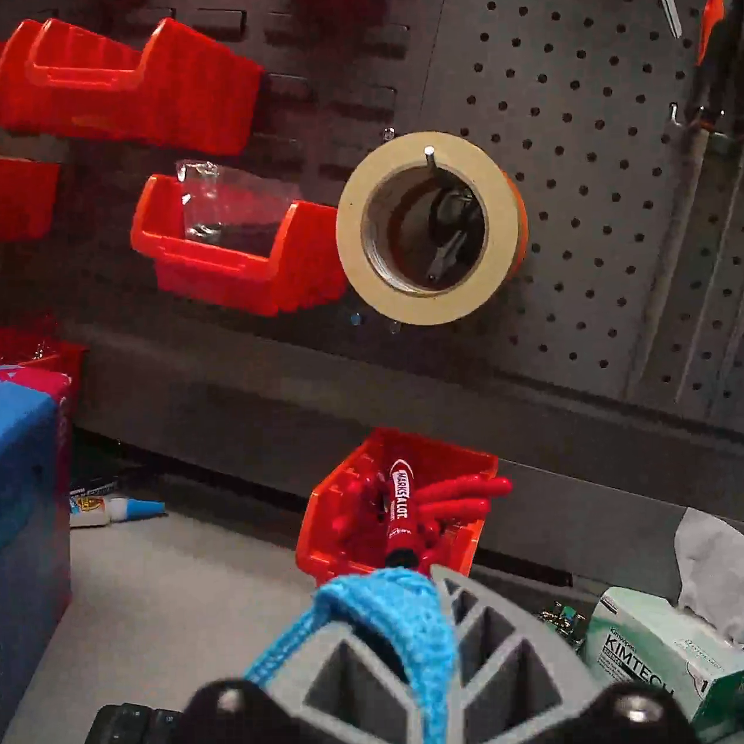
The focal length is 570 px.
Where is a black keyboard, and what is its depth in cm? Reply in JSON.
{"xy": [130, 734], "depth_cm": 29.4}
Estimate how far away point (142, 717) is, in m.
0.308
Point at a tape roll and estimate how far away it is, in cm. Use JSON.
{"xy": [386, 248], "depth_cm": 39.6}
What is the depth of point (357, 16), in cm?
42.8
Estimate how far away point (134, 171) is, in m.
0.496
